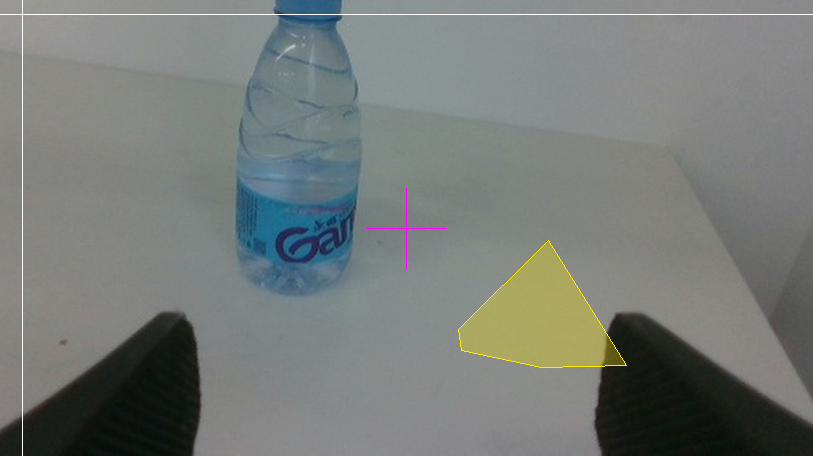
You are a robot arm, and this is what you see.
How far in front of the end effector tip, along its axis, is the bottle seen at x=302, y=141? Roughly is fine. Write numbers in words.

Twenty-five centimetres

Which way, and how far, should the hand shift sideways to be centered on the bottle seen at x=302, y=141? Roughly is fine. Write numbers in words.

Four centimetres left

